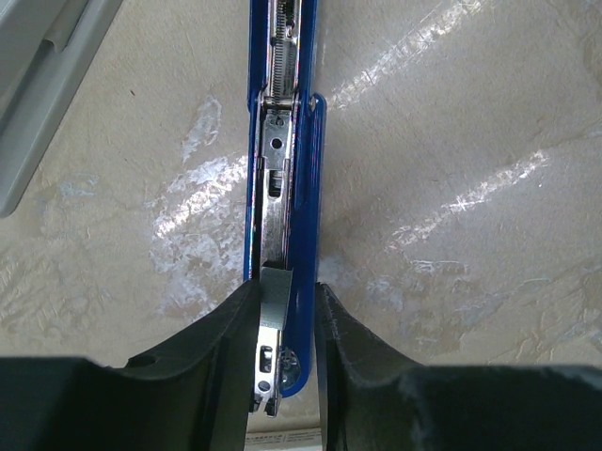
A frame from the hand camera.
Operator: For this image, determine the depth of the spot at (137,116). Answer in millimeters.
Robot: 173 mm.
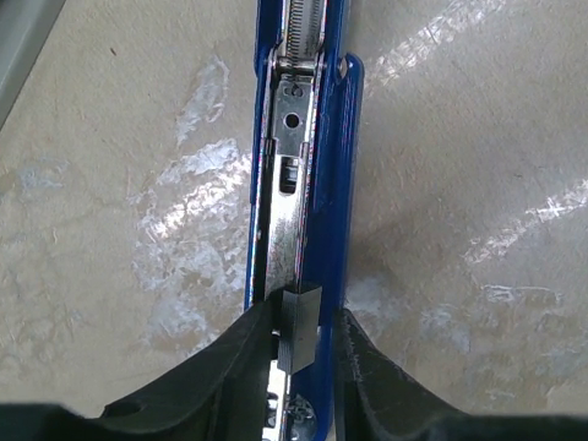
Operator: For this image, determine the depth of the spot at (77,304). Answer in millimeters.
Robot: 202 mm.
